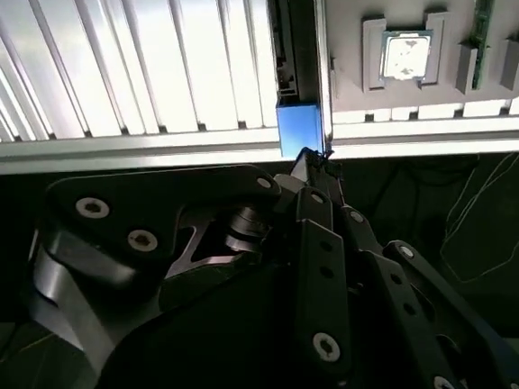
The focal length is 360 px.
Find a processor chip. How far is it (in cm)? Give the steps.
Pixel: (405, 49)
Endpoints: (406, 31), (406, 79)
Apparent size = 79 - 31 = 48 px
Real size ≈ 3.5 cm
Distance = focal length × real size / apparent size = 360 × 3.5 / 48 = 26.2 cm
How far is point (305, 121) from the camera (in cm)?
16.8
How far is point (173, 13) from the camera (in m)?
0.29
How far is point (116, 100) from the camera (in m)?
0.34
